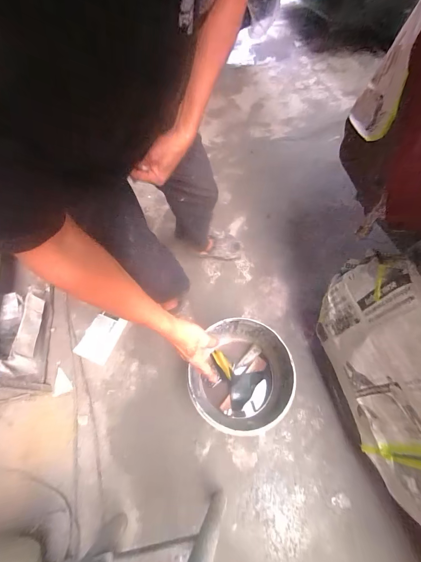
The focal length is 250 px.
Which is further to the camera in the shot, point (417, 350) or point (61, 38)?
point (417, 350)

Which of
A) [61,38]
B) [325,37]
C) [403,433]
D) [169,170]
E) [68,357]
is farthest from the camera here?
[325,37]

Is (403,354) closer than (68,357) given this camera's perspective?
Yes

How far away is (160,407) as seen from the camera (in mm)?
1020

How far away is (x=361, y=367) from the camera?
0.724 metres

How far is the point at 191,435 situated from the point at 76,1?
1141 millimetres

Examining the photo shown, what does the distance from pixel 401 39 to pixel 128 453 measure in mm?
1409

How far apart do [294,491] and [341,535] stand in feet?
0.568

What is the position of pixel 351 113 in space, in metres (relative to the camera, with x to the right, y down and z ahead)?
(0.398, -0.471, 0.710)

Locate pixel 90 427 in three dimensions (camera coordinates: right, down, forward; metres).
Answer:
(-0.455, 0.553, 0.975)

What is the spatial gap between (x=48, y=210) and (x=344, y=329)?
2.607 feet

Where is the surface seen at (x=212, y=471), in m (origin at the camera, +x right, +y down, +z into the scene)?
(0.005, 0.674, 0.919)

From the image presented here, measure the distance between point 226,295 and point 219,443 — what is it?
0.577m

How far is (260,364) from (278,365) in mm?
70

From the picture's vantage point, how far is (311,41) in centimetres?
196.2

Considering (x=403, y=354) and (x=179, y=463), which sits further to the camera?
(x=179, y=463)

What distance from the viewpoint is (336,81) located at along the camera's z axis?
5.877ft

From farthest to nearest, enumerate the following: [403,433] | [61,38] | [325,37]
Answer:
[325,37], [403,433], [61,38]

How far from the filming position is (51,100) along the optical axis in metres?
0.318

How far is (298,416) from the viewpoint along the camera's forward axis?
3.172 ft

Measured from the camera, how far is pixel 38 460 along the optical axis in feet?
3.162

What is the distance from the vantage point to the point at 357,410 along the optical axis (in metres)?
0.802

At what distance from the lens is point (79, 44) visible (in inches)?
12.30
